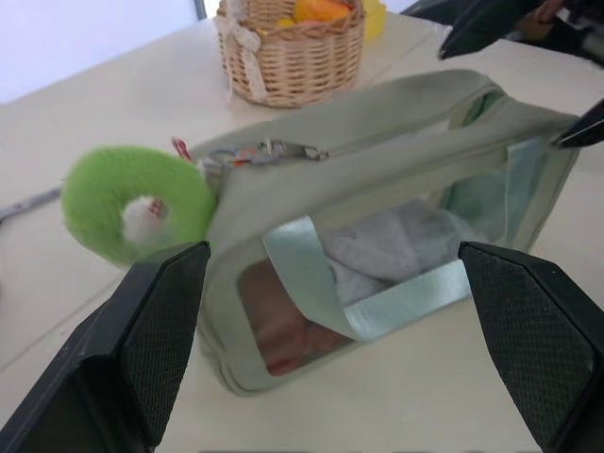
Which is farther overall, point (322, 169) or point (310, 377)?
point (310, 377)

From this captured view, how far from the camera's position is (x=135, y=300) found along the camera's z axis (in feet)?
0.216

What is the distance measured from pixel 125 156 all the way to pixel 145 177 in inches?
0.45

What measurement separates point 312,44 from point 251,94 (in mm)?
101

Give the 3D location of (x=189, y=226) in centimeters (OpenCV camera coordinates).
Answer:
(-5.1, 0.0, 17.0)

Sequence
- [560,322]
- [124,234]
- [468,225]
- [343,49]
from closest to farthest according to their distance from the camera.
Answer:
[560,322] → [124,234] → [468,225] → [343,49]

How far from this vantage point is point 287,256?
0.566ft

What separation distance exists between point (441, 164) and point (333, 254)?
98 millimetres

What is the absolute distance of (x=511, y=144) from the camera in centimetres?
19.9

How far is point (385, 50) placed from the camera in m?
0.599

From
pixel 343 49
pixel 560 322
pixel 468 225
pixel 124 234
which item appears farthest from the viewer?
pixel 343 49

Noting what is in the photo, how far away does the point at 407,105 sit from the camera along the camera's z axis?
0.226 metres

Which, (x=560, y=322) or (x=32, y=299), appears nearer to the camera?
(x=560, y=322)

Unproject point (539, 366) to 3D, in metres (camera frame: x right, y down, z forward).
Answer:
(0.045, 0.026, 0.069)

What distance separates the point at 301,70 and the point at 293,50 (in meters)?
0.026

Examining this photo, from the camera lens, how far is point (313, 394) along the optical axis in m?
0.246

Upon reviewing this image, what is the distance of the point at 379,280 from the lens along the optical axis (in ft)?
0.834

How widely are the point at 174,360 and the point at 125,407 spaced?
0.048ft

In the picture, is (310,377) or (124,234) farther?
(310,377)

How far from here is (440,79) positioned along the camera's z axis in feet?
0.793

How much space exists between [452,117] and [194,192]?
0.159m

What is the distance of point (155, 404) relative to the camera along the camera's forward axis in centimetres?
6.8

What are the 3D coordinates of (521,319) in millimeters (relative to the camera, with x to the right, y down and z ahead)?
(45, 19, 75)
